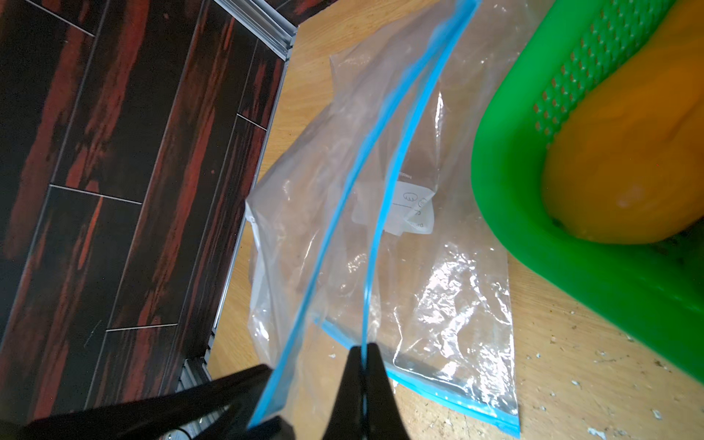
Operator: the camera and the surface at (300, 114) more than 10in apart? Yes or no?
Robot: Yes.
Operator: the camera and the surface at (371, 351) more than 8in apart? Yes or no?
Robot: No.
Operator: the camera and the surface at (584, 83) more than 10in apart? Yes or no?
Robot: No.
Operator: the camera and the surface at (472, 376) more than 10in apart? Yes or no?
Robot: No.
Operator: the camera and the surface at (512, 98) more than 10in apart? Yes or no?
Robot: No.
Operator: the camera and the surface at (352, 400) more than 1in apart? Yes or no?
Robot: Yes.
